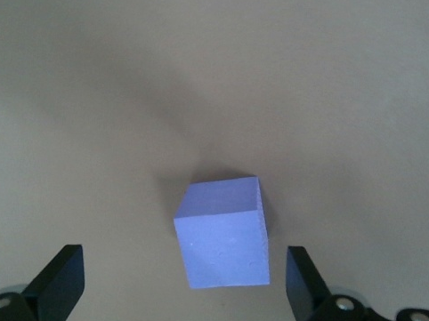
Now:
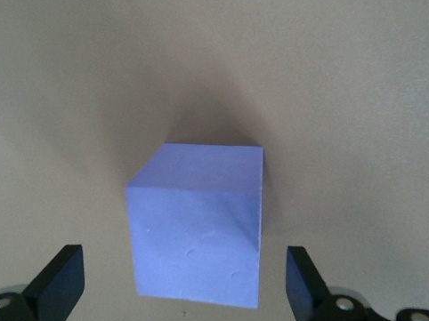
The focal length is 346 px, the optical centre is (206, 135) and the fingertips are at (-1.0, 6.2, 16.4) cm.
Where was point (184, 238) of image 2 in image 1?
[215, 245]
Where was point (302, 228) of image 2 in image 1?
[298, 229]
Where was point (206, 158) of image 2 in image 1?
[220, 191]
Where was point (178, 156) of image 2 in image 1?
[201, 192]
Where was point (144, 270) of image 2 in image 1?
[193, 271]
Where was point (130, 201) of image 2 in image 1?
[178, 227]
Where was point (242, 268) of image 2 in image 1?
[255, 259]
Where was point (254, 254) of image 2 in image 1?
[260, 248]
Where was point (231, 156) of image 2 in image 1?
[237, 186]
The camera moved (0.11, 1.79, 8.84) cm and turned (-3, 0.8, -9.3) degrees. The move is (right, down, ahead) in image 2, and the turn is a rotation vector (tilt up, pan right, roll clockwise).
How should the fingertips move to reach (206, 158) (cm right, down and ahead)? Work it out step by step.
In image 1: (220, 191)
Lens distortion: small
Corrected for the turn = (220, 191) rotated by (3, -0.8, 9.3) degrees = (207, 174)
Disparity in y = 174 − 158 = 16 px
Pixels from centre = 174 − 135 = 39 px
Depth = (focal length × move down − pixels from centre × move ahead) ÷ disparity = (346 × 1.79 − 39 × 8.84) ÷ 16 = (619.34 − 344.76) ÷ 16 = 274.58 ÷ 16 = 17.2 cm
Right of the camera = (x − centre x) × depth ÷ focal length = (206 − 206) × 17.2 ÷ 346 = 0.0 cm
Down from the camera = (y − centre y) × depth ÷ focal length = (158 − 135) × 17.2 ÷ 346 = 1.1 cm
From the fingertips = (right, down, depth) − fingertips = (0.0, 1.1, 17.2) − (-1.0, 6.2, 16.4) = (1.0, -5.1, 0.8) cm
Between the fingers? no
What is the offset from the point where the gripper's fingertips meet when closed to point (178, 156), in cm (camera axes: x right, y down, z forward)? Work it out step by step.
In image 1: (201, 192)
Lens distortion: small
Corrected for the turn = (201, 192) rotated by (3, -0.8, 9.3) degrees = (189, 172)
Disparity in y = 172 − 156 = 16 px
Pixels from centre = 172 − 135 = 37 px
Depth = (focal length × move down − pixels from centre × move ahead) ÷ disparity = (346 × 1.79 − 37 × 8.84) ÷ 16 = (619.34 − 327.08) ÷ 16 = 292.26 ÷ 16 = 18.3 cm
Right of the camera = (x − centre x) × depth ÷ focal length = (178 − 206) × 18.3 ÷ 346 = -1.5 cm
Down from the camera = (y − centre y) × depth ÷ focal length = (156 − 135) × 18.3 ÷ 346 = 1.1 cm
From the fingertips = (right, down, depth) − fingertips = (-1.5, 1.1, 18.3) − (-1.0, 6.2, 16.4) = (-0.5, -5.1, 1.9) cm
Between the fingers? no
